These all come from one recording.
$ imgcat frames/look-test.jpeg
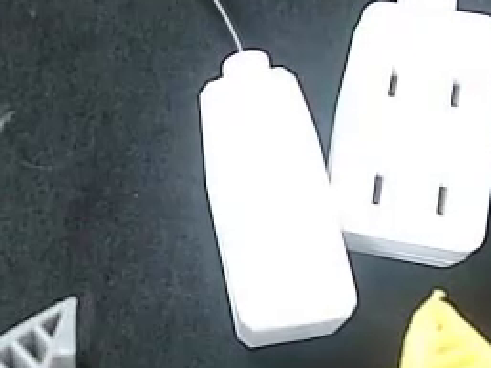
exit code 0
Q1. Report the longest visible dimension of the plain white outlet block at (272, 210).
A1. 2.1 in

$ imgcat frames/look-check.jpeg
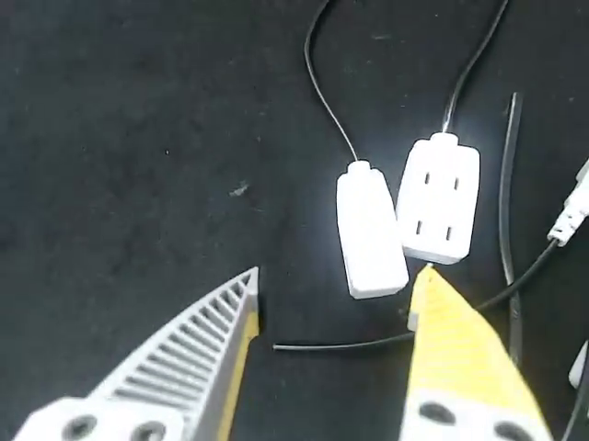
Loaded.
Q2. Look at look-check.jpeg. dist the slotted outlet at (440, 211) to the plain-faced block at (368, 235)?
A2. 1.2 in

